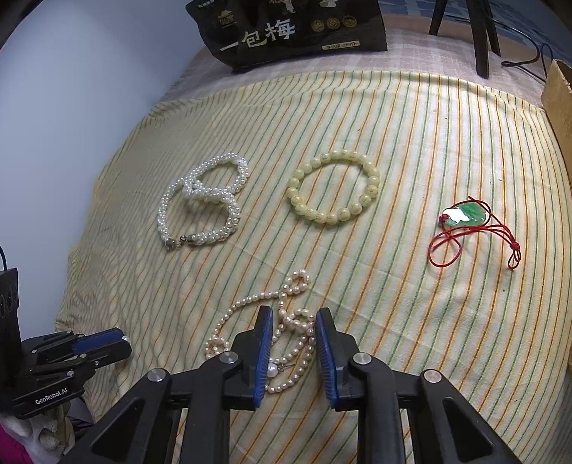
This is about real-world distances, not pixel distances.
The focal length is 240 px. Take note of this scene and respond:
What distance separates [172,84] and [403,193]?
1.744 feet

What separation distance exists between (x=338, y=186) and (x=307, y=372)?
116 mm

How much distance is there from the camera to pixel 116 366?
0.560ft

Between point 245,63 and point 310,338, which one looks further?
point 245,63

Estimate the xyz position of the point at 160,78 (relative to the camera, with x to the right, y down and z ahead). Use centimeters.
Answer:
(-27.1, -34.0, 38.3)

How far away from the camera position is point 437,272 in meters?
0.11

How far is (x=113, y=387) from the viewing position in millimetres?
161

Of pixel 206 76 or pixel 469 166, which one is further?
pixel 206 76

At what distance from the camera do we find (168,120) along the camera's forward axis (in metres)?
0.31

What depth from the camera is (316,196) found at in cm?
15.5

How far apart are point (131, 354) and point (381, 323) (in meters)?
0.22

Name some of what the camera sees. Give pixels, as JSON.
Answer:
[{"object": "loose pinkish pearl necklace", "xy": [282, 295]}]

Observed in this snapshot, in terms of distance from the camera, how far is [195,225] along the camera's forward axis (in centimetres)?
19.0

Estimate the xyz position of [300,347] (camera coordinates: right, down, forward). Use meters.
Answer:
(0.008, 0.063, 0.120)

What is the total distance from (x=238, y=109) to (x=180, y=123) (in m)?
0.10

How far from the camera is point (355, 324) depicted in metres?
0.11

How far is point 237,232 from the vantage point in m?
0.17

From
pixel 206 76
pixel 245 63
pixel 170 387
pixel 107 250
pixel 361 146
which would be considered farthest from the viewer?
pixel 206 76
